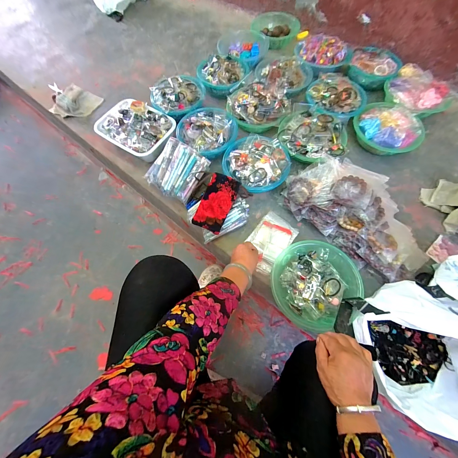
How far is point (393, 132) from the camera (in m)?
0.743
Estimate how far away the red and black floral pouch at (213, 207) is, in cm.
65.4
